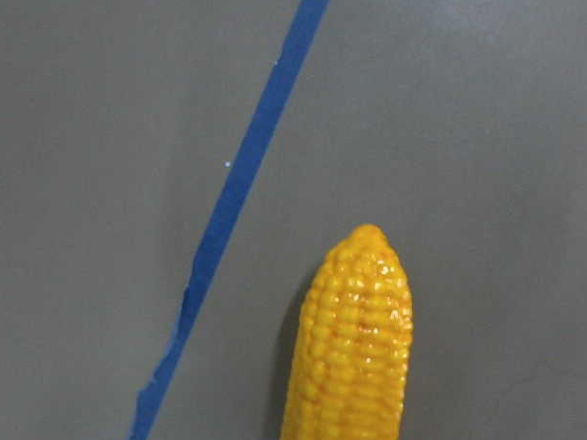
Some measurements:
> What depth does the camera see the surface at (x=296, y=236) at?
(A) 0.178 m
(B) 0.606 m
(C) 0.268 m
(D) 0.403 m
A
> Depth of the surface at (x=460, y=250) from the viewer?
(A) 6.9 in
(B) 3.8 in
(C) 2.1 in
A
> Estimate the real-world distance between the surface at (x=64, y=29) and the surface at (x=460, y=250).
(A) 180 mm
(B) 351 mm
A
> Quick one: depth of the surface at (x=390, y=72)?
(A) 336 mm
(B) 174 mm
B
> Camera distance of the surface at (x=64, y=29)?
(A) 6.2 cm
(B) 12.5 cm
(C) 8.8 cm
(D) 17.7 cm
D
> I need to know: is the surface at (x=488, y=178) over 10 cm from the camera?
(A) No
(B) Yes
B
